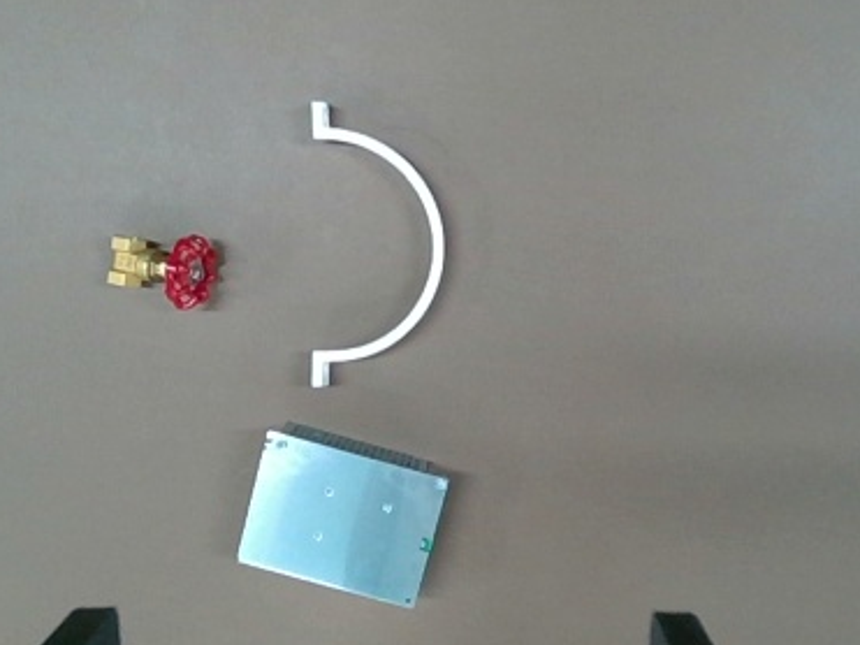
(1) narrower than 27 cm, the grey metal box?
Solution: yes
